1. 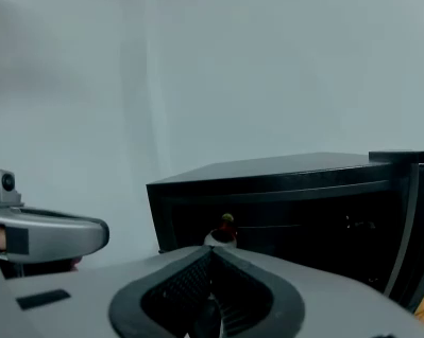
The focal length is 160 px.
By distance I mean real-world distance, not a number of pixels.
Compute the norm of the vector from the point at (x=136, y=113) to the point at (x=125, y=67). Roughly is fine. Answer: 219 mm
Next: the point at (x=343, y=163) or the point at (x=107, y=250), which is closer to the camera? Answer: the point at (x=343, y=163)
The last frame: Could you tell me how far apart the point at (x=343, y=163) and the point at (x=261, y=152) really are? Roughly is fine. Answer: 334 mm
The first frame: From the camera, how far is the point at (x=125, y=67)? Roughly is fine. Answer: 555 mm
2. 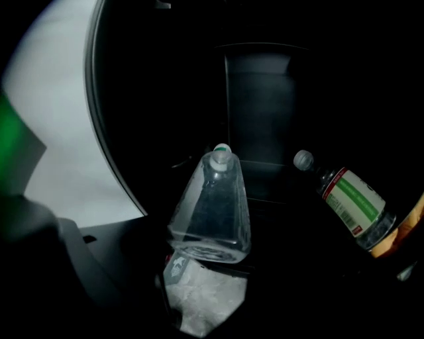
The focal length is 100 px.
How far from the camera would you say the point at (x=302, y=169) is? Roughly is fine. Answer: 167 mm
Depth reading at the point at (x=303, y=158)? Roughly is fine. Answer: 165 mm
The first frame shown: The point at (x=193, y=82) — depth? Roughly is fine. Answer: 538 mm
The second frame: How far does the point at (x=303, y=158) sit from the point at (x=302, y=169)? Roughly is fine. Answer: 24 mm
